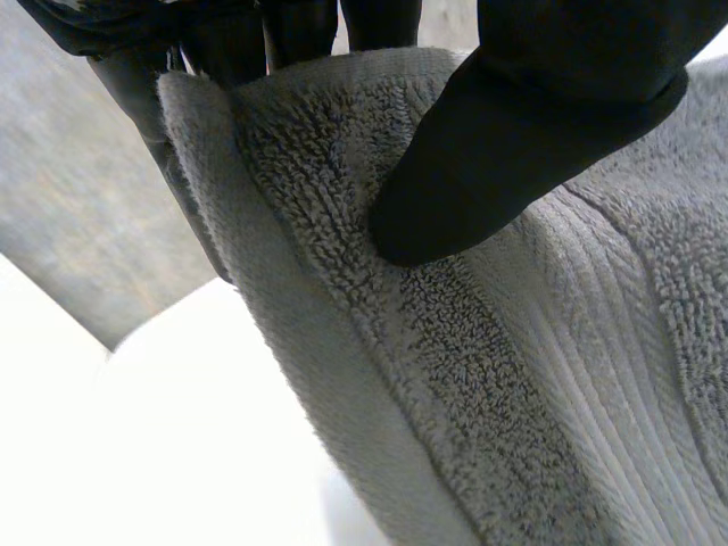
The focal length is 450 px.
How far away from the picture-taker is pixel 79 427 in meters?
0.50

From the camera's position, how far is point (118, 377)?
57.0cm

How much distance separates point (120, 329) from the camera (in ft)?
2.12

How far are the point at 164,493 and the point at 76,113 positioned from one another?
443 mm

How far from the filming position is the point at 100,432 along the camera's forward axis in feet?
1.63

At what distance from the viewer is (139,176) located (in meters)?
0.58

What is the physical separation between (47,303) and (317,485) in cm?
47.3

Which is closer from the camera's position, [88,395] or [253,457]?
[253,457]

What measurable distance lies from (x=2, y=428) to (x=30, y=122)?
34.2 centimetres

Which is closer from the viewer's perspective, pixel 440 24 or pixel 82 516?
pixel 82 516

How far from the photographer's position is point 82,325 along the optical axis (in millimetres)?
625

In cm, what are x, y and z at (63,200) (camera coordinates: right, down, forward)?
(-38.2, -9.6, 56.0)

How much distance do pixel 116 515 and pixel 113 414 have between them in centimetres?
15.0

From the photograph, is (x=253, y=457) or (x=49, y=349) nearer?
(x=253, y=457)

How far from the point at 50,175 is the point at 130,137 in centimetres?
10.6

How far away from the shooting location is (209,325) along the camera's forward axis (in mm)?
568

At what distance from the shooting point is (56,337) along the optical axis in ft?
1.82

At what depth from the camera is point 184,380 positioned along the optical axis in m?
0.50

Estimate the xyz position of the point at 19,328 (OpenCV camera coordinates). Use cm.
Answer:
(-39.7, 5.9, 50.8)

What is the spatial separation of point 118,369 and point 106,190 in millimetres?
234

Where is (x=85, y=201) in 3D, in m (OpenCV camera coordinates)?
(-0.358, -0.096, 0.568)
